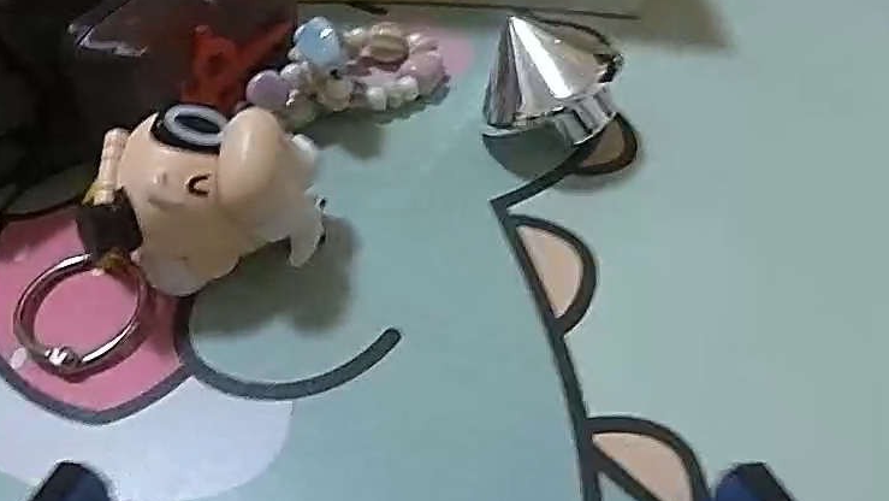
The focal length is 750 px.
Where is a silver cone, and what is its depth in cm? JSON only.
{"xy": [546, 78], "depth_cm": 15.6}
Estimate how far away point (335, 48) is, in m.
0.163
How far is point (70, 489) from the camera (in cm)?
10.2
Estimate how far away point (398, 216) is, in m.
0.159
